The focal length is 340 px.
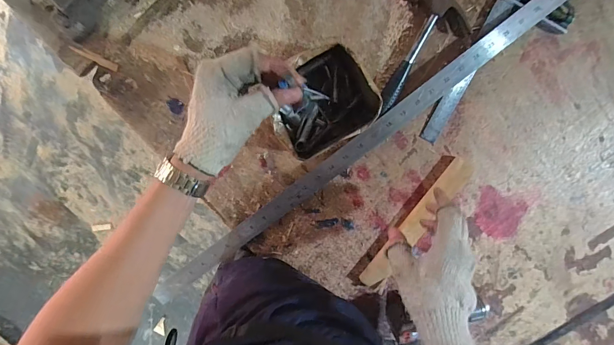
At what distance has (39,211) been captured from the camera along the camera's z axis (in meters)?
1.185

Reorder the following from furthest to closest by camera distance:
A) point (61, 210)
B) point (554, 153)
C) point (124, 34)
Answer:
point (61, 210) > point (554, 153) > point (124, 34)

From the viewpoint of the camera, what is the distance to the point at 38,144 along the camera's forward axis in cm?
113.9

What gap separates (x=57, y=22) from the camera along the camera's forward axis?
0.422 m

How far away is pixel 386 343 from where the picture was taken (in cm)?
54.9

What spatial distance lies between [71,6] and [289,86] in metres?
0.275

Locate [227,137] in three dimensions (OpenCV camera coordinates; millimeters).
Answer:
(-78, -35, 330)

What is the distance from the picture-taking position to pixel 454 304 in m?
0.336

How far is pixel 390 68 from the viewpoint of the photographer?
18.47 inches

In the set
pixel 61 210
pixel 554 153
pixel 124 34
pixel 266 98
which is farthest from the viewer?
pixel 61 210

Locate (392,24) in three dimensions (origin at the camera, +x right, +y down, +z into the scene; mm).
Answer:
(116, -201, 462)

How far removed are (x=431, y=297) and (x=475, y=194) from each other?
23.6 centimetres

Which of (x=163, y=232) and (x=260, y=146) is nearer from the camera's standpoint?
(x=163, y=232)

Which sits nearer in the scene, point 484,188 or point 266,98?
point 266,98

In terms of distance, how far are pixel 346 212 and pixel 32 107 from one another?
1.154 m

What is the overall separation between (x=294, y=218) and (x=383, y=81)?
0.237 meters

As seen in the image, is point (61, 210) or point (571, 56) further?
point (61, 210)

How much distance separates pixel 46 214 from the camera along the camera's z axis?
3.884 feet

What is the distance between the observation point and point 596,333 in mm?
561

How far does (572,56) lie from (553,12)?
0.070 metres

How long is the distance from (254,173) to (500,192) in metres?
0.371

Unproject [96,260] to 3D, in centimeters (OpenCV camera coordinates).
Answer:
(-20.0, 8.3, 32.1)

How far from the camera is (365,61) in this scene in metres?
0.469
